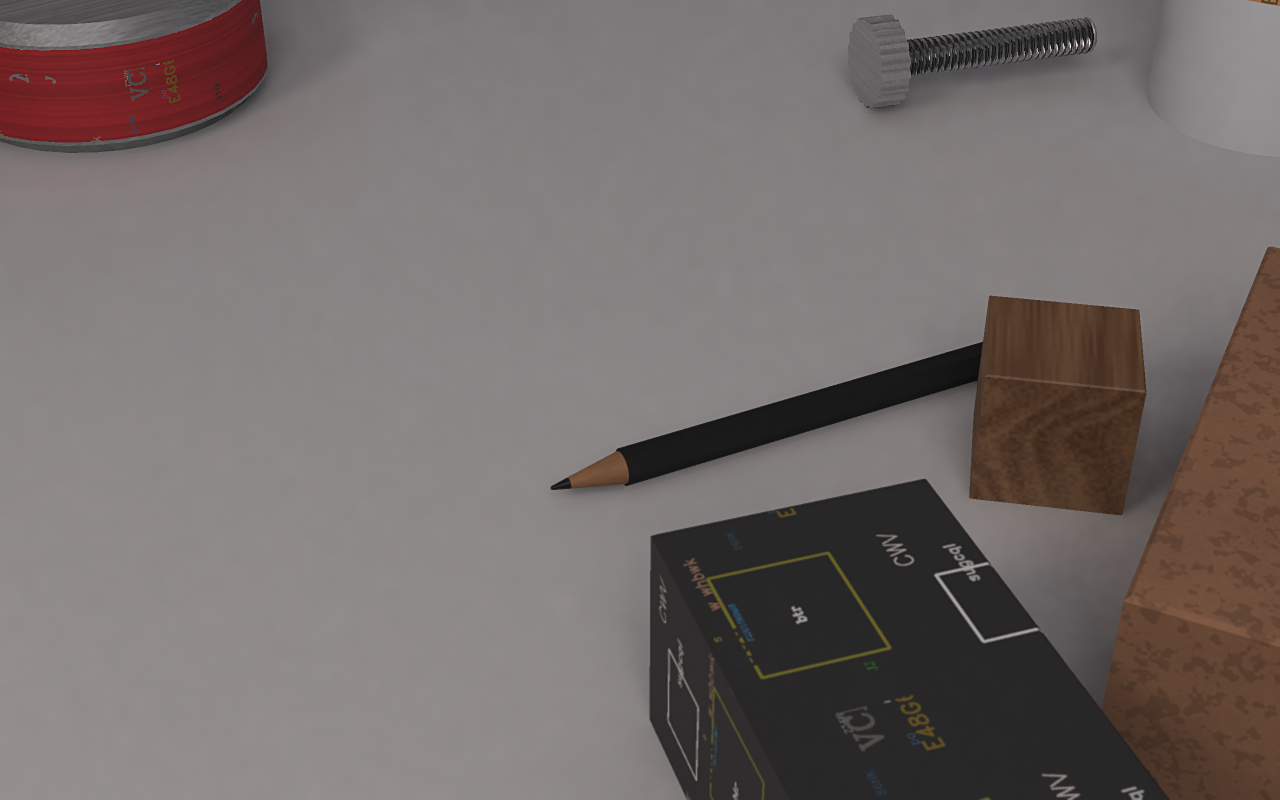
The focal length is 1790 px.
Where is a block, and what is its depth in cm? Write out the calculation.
Position in the image: (1057, 405)
Opposite edges: (1048, 506), (1070, 303)
Size in the image = √((1070 − 1048)² + (506 − 303)²) = 204 px
True size ≈ 3.9 cm
Depth = focal length × true size ÷ size in the image = 1790 × 3.9 ÷ 204 = 34.2 cm
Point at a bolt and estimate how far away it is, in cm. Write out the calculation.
Position in the image: (898, 58)
Opposite edges: (848, 65), (1096, 34)
Size in the image = √((1096 − 848)² + (65 − 34)²) = 250 px
True size ≈ 6.9 cm
Depth = focal length × true size ÷ size in the image = 1790 × 6.9 ÷ 250 = 49.4 cm
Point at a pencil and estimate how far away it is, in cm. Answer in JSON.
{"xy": [779, 420], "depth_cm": 35.2}
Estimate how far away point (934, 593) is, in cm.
25.8
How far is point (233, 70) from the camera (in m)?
0.468
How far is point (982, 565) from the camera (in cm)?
26.3
